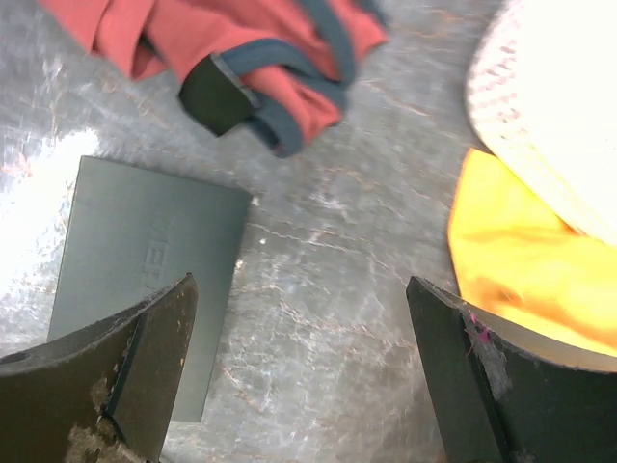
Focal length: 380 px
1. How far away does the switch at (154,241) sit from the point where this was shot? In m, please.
0.229m
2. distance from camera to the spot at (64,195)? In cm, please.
23.4cm
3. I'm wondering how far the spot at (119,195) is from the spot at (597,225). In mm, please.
336mm
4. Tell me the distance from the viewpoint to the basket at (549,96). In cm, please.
24.2cm
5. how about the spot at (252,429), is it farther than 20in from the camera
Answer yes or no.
no
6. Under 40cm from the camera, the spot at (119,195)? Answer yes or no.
yes
